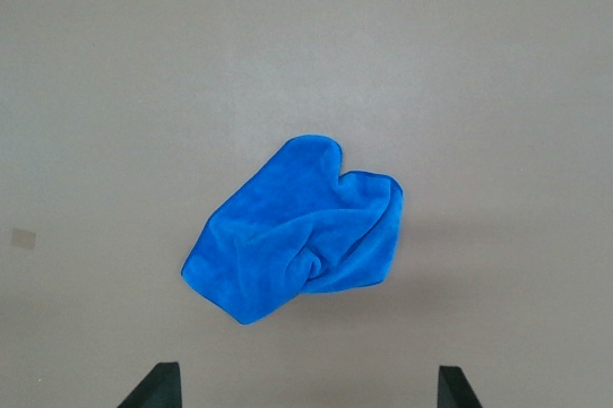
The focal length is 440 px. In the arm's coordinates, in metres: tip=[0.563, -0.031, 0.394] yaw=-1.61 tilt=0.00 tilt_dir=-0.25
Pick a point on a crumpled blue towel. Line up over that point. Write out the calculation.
Crumpled blue towel: pixel (300, 231)
Where the gripper would land: (330, 228)
Error right in the picture ≈ -0.037 m
Error up in the picture ≈ -0.002 m
Picture right, in the arm's axes = (cos(yaw), sin(yaw)) = (cos(-1.61), sin(-1.61)) = (-0.039, -0.999)
Picture up, in the arm's axes = (-sin(yaw), cos(yaw)) = (0.999, -0.039)
Move = error right · picture right + error up · picture up = -0.037 · (-0.039, -0.999) + (-0.002) · (0.999, -0.039) = (-0.001, 0.037) m
Target = tip + move = (0.563, -0.031) + (-0.001, 0.037) = (0.562, 0.006) m
Distance to move = √((-0.001)² + 0.037²) = 0.037 m
Lined up already (within 0.02 m)? 0.037 ≥ 0.02, so no
